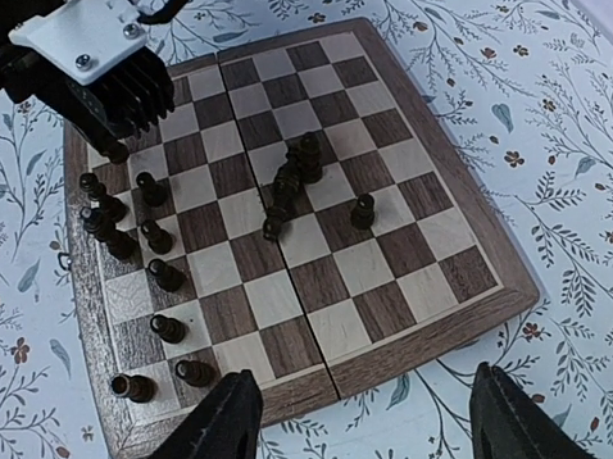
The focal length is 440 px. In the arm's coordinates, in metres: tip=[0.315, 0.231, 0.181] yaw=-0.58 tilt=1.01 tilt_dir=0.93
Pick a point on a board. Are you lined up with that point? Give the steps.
Board: at (331, 310)
Going straight down, the gripper lands at: (338, 408)
Offset right in the image: about -0.005 m
Offset up in the image: about 0.057 m
Image right, in the arm's axes = (cos(yaw), sin(yaw)) = (cos(-0.58), sin(-0.58)) = (0.836, -0.548)
Image up, in the arm's axes = (-sin(yaw), cos(yaw)) = (0.548, 0.836)
Move = offset right * image right + offset up * image up = -0.005 * (0.836, -0.548) + 0.057 * (0.548, 0.836) = (0.027, 0.050) m
New position = tip + move = (0.315, 0.231) + (0.027, 0.050) = (0.342, 0.281) m
Distance to move = sqrt(0.027^2 + 0.050^2) = 0.057 m
Lined up (within 0.02 m)? 0.057 >= 0.02, so no
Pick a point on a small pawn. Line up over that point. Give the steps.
Small pawn: at (196, 375)
Going straight down, the gripper lands at: (338, 408)
Offset right in the image: about -0.078 m
Offset up in the image: about 0.013 m
Image right, in the arm's axes = (cos(yaw), sin(yaw)) = (cos(-0.58), sin(-0.58)) = (0.836, -0.548)
Image up, in the arm's axes = (-sin(yaw), cos(yaw)) = (0.548, 0.836)
Move = offset right * image right + offset up * image up = -0.078 * (0.836, -0.548) + 0.013 * (0.548, 0.836) = (-0.058, 0.054) m
New position = tip + move = (0.315, 0.231) + (-0.058, 0.054) = (0.257, 0.285) m
Distance to move = sqrt((-0.058)^2 + 0.054^2) = 0.079 m
Lined up before moving (within 0.02 m)? 0.079 >= 0.02, so no
